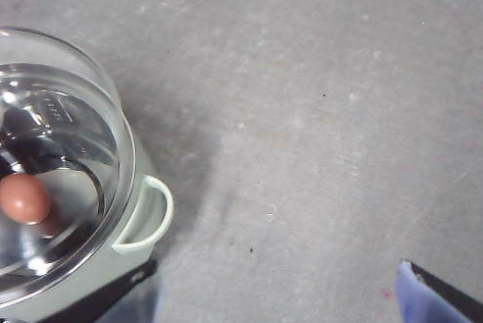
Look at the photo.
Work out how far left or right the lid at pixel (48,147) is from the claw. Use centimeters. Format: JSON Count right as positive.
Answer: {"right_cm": -25.4}
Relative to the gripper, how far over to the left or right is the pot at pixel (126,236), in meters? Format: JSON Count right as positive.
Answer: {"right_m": -0.132}
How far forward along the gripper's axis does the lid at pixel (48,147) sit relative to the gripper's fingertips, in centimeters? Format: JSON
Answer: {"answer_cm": 35.3}
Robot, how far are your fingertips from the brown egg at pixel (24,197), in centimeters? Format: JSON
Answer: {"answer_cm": 36.9}
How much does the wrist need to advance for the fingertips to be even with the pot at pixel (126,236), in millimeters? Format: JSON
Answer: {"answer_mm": 223}
